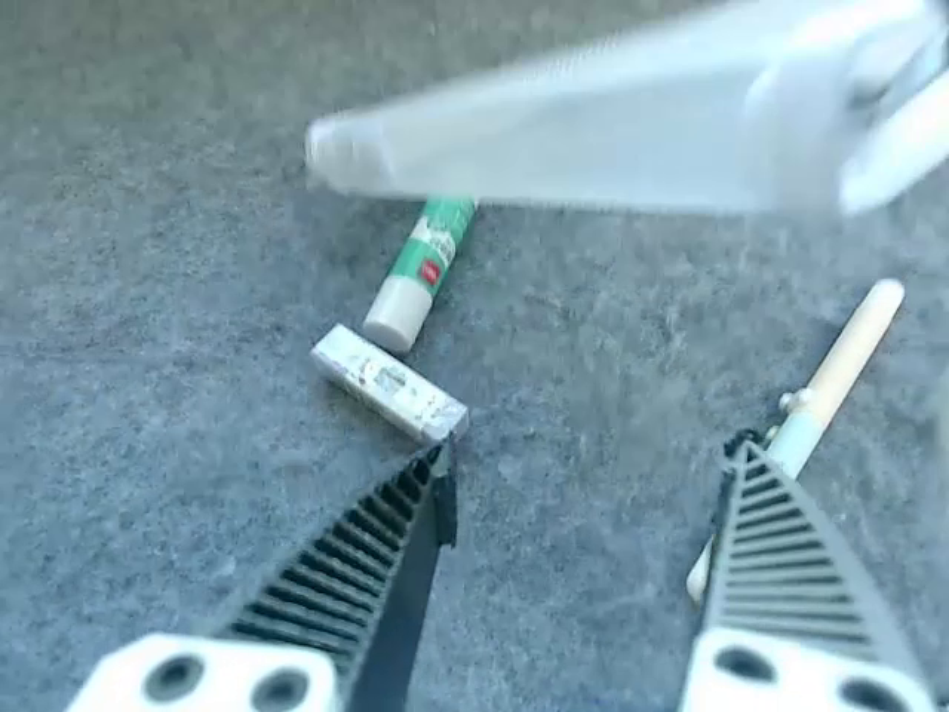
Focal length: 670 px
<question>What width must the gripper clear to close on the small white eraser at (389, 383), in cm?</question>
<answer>1.9</answer>
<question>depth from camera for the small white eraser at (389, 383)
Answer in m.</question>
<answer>0.240</answer>
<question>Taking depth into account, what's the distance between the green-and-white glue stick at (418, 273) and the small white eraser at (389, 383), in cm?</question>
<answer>4.6</answer>
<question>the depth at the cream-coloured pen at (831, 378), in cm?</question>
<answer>23.9</answer>
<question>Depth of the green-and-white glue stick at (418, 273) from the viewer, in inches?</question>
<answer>10.2</answer>
